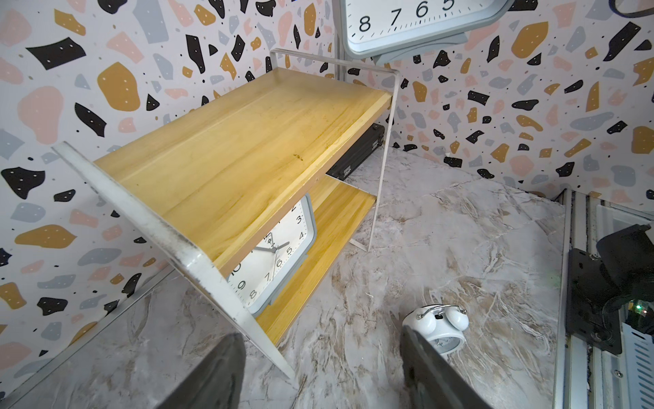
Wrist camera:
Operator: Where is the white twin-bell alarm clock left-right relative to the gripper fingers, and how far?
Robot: right 18 cm
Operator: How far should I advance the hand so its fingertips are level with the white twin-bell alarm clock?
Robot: 18 cm
